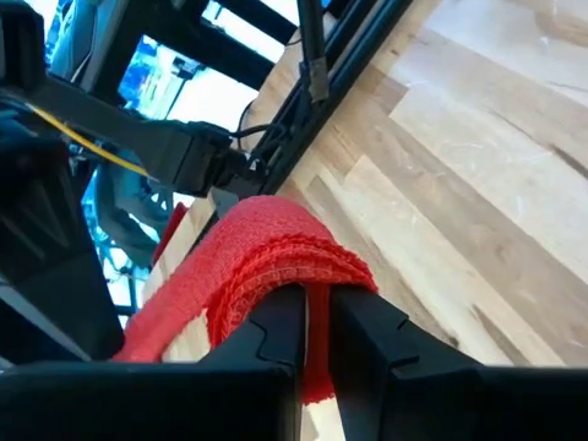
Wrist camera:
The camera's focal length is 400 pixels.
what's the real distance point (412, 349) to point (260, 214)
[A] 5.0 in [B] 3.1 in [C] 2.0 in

[B] 3.1 in

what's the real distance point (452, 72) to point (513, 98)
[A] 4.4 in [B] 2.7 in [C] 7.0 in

[B] 2.7 in

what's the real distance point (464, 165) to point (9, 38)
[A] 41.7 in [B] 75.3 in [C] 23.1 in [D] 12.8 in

[D] 12.8 in

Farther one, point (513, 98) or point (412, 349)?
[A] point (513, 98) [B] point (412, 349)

[A] point (513, 98)

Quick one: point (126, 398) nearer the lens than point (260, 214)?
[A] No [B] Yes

[B] Yes

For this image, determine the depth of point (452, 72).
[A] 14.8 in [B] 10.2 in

[A] 14.8 in

